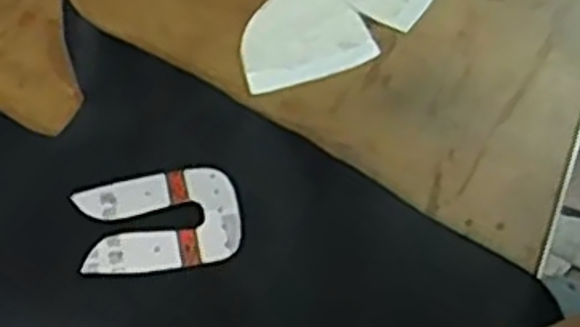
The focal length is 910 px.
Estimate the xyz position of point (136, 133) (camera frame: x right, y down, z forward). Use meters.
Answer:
(-0.082, -0.016, 0.481)

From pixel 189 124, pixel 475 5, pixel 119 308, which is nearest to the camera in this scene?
pixel 119 308

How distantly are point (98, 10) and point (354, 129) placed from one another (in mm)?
165

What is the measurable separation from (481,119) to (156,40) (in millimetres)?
183

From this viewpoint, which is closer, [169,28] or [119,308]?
[119,308]

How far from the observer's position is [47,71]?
0.496m

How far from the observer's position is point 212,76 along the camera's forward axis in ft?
1.640

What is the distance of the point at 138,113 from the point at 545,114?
8.55 inches

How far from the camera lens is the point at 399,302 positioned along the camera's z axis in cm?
45.4

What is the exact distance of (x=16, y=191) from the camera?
45.8 centimetres

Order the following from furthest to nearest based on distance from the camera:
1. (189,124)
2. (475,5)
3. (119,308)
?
(475,5), (189,124), (119,308)

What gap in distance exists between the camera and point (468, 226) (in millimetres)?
464

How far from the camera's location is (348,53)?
516mm

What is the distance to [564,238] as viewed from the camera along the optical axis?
3.475ft

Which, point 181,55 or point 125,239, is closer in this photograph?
point 125,239

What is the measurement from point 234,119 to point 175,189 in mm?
55

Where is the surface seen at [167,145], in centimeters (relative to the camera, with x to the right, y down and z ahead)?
(-6.5, -1.0, 47.8)

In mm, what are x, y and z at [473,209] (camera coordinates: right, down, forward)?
(91, 23, 468)

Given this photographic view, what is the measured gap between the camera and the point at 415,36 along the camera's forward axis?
1.725ft

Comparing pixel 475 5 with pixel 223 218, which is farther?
pixel 475 5

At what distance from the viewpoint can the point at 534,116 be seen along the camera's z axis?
0.497 metres

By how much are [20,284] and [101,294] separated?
41 mm

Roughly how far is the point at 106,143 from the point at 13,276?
8.7cm
